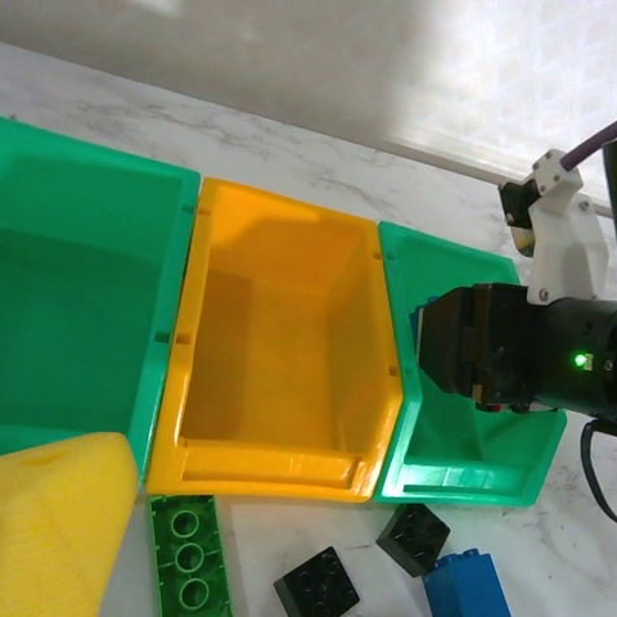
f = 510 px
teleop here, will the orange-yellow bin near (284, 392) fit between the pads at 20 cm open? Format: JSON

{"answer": true}

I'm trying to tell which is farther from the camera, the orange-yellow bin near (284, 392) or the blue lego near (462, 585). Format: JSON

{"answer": "orange-yellow bin"}

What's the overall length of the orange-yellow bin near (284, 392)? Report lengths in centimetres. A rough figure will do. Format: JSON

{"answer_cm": 18}

